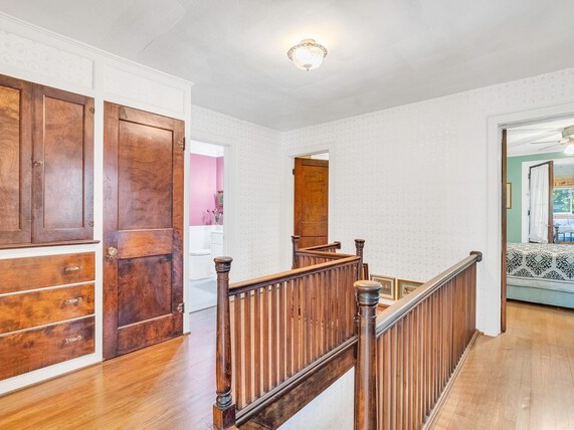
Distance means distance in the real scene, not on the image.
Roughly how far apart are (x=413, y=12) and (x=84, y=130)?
2.62m

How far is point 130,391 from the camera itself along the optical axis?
2170 mm

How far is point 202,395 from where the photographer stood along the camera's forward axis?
7.01 ft

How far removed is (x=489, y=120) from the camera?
3.13 m

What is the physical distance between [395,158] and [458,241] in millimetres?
1247

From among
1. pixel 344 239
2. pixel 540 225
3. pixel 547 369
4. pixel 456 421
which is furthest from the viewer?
pixel 540 225

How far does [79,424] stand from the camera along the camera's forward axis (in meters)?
1.84

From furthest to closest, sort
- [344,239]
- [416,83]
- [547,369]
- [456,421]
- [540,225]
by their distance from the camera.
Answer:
[540,225] → [344,239] → [416,83] → [547,369] → [456,421]

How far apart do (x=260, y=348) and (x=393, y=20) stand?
7.67 feet

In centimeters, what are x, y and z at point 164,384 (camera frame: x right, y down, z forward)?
(-89, 124, 226)

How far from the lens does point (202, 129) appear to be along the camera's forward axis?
3944 millimetres

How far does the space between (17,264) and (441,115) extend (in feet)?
13.7

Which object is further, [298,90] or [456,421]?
[298,90]

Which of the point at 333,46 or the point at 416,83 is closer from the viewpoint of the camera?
the point at 333,46

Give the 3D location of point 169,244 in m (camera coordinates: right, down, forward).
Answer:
(-1.15, 0.29, 3.04)

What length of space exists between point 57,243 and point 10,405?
3.53ft

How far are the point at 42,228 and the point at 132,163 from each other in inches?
33.3

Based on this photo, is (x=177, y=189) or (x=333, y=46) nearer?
(x=333, y=46)

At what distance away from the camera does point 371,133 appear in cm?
403

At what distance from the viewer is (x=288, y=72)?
9.54ft

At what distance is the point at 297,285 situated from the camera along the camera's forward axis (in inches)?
85.8

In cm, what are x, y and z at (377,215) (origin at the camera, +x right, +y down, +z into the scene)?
(120, 1, 397)

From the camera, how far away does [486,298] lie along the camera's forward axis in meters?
3.12
